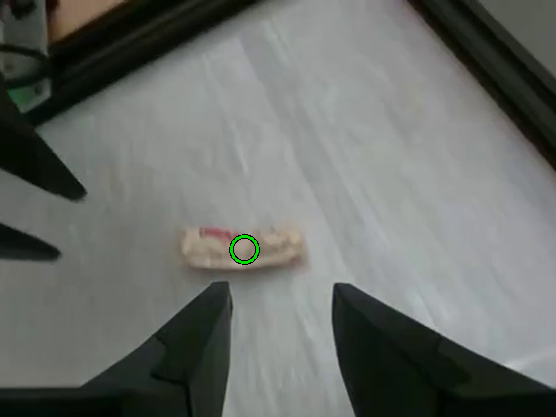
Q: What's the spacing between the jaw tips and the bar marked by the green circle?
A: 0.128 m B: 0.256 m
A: A
